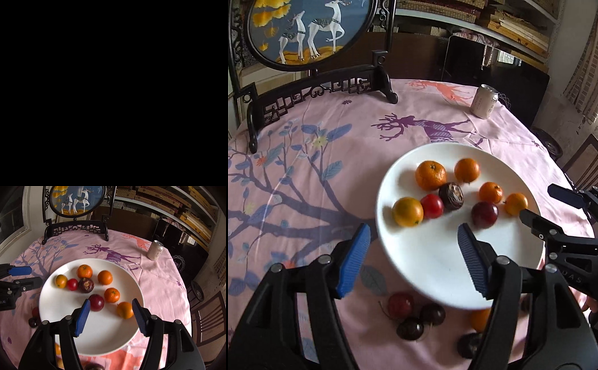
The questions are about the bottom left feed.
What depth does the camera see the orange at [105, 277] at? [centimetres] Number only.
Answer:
21.9
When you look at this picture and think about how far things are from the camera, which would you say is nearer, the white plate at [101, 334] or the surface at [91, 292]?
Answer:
white plate at [101, 334]
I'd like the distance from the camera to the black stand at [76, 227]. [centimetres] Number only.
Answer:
41.0
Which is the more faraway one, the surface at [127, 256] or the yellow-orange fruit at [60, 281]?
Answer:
surface at [127, 256]
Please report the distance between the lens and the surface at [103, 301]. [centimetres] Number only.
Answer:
18.0
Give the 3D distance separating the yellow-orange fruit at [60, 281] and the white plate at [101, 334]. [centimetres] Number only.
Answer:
15.6
